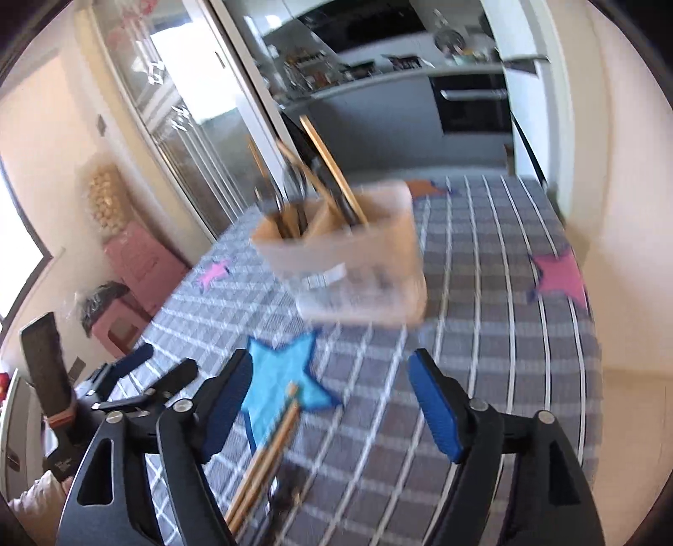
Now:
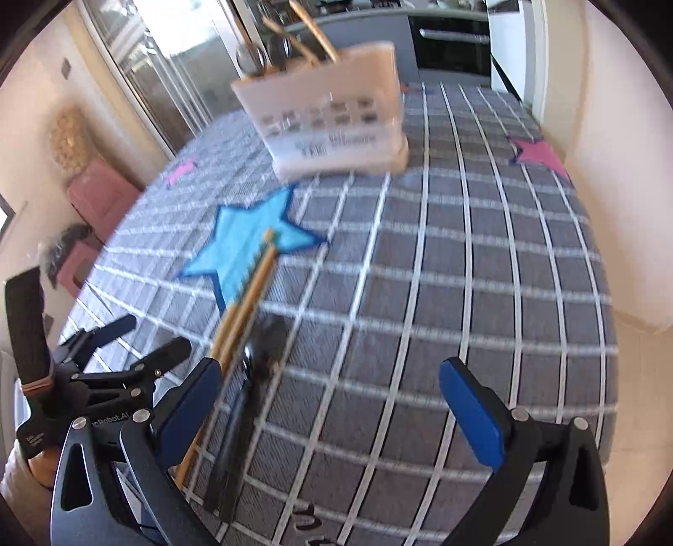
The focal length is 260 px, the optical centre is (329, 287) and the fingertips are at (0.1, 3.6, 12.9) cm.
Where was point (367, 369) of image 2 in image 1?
[361, 514]
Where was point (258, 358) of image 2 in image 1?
[282, 490]
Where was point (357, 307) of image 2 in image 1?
[360, 470]
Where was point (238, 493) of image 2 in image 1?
out of view
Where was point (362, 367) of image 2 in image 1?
[358, 513]
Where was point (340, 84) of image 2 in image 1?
[355, 255]
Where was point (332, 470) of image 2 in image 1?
out of view
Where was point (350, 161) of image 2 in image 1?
[368, 315]
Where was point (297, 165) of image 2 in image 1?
[319, 313]
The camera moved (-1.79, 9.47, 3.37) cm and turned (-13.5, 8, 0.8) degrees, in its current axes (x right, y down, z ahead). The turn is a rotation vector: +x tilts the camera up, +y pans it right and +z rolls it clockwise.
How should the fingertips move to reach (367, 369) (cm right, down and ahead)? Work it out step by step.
In image 1: (361, 514)
Lens distortion: too large to triangulate
Depth by eye ≈ 15.5 cm
Right of the camera ≈ 2.4 cm
Down from the camera ≈ 5.1 cm
Offset = (right, down, depth) - fingertips = (2.4, 5.1, 15.5) - (0.1, 3.6, 12.9) = (2.3, 1.5, 2.6) cm
Is that point where the fingertips would close? no
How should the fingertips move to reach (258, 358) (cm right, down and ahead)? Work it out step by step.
In image 1: (282, 490)
Lens distortion: too large to triangulate
Depth by eye ≈ 17.8 cm
Right of the camera ≈ -5.1 cm
Down from the camera ≈ 5.2 cm
Offset = (right, down, depth) - fingertips = (-5.1, 5.2, 17.8) - (0.1, 3.6, 12.9) = (-5.2, 1.6, 4.9) cm
Is that point where the fingertips would close? no
